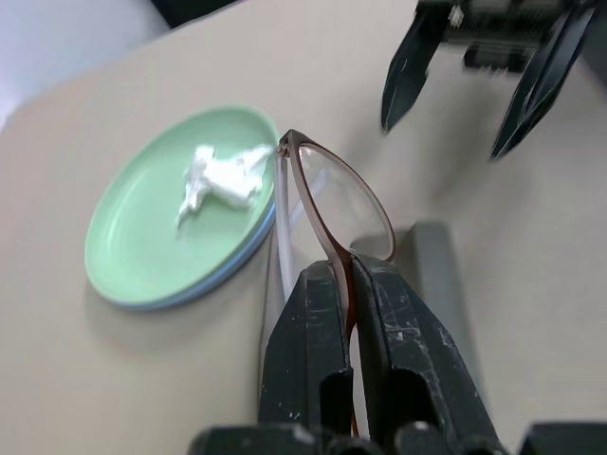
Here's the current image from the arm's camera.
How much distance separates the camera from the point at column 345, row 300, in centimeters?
approximately 8.6 centimeters

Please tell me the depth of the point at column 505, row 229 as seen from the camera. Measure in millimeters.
approximately 209 millimeters

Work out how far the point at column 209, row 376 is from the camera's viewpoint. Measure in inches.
approximately 9.0 inches

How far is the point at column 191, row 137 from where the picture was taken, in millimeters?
approximately 357 millimeters

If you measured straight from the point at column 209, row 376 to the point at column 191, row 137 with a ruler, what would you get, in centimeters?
approximately 22.5 centimeters

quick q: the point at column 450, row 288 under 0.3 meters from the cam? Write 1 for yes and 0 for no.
1

